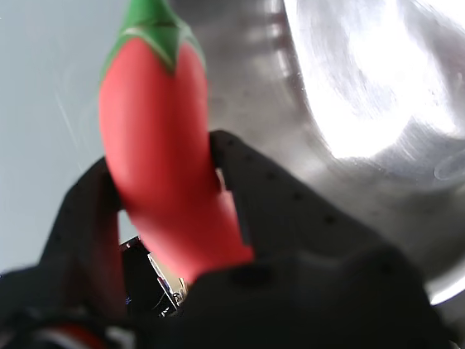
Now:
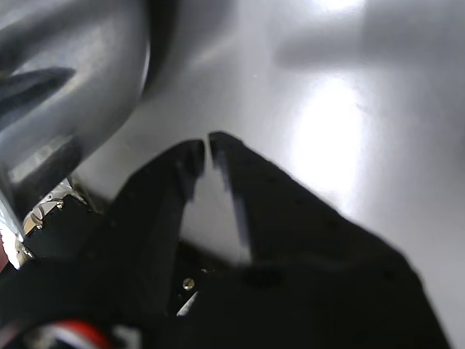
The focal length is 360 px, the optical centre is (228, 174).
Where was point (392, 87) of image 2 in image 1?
out of view
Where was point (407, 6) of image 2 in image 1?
out of view
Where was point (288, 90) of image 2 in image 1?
out of view
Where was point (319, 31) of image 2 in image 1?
out of view
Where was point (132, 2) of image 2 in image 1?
out of view
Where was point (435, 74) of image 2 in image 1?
out of view
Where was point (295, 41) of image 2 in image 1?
out of view
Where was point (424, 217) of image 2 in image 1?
out of view
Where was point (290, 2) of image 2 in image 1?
out of view
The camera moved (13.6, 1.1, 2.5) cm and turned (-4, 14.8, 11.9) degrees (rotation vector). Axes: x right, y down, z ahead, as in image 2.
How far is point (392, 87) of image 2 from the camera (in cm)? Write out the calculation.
Same point in image 1: out of view, so can't triangulate
Depth: about 11.0 cm
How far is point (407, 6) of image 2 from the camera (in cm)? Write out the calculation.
Same point in image 1: out of view, so can't triangulate
Depth: about 8.7 cm
